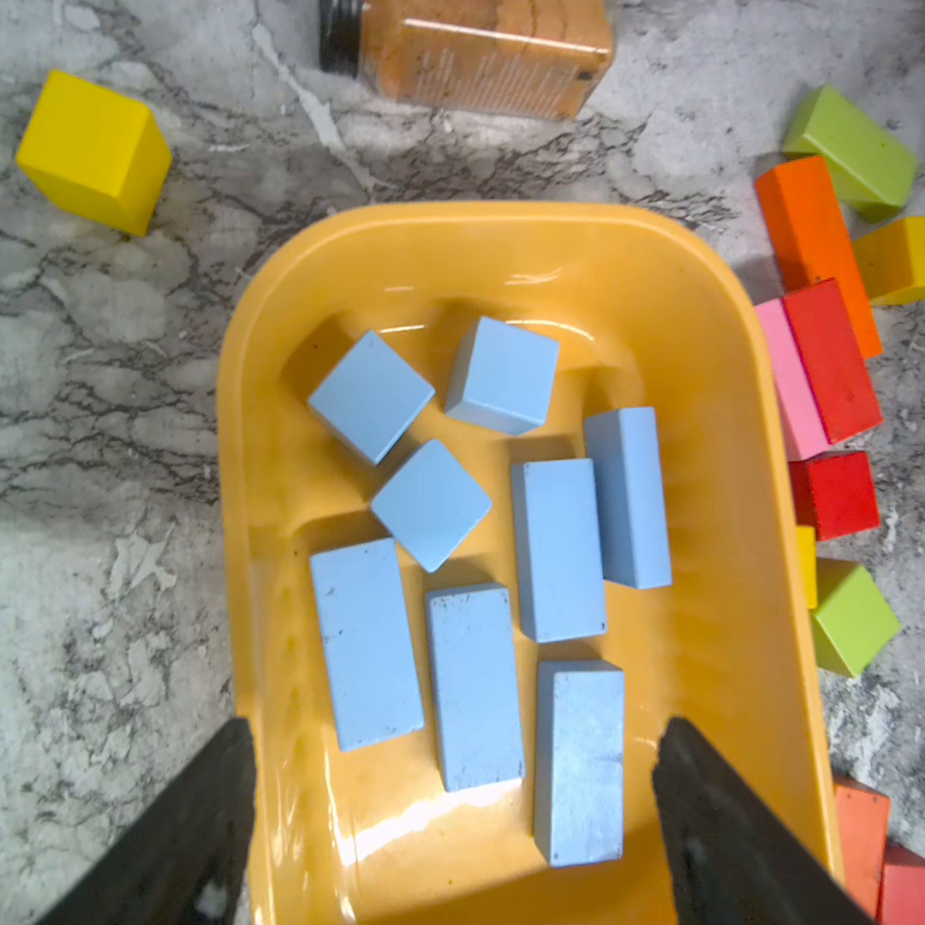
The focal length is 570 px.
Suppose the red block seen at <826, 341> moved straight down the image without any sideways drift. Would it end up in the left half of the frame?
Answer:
no
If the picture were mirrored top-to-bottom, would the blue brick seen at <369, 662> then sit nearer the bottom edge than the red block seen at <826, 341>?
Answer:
no
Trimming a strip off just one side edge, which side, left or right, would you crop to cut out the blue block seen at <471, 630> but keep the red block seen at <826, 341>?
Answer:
left
